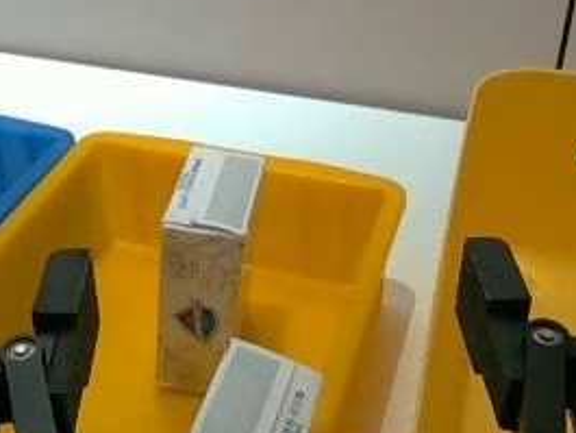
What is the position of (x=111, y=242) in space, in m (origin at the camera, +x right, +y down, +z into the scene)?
(-0.099, 0.014, 0.474)

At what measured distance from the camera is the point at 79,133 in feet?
1.87

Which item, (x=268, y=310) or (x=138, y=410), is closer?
(x=138, y=410)

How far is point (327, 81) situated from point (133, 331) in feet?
0.85

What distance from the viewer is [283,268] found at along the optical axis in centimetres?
45.8

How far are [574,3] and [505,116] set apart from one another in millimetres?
146

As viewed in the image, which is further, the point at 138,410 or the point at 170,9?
the point at 170,9

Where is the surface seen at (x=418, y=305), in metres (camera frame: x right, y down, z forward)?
(0.068, 0.046, 0.454)

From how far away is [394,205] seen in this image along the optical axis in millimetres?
411

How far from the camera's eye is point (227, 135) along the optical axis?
572 mm

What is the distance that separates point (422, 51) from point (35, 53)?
11.92 inches

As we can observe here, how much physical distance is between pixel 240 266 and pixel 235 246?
0.01m

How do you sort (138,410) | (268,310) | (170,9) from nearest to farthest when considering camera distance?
(138,410) → (268,310) → (170,9)

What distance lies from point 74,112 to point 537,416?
1.640 ft

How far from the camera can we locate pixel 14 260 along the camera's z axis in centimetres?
38.7

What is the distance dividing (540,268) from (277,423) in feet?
0.86

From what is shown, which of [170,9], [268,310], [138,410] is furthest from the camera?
[170,9]

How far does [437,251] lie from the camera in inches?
19.30

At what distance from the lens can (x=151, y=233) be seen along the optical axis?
467mm

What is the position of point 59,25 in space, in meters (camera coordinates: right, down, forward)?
(-0.175, -0.146, 0.638)

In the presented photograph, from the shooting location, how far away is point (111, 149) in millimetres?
440

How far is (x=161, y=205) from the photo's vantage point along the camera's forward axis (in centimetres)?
45.3
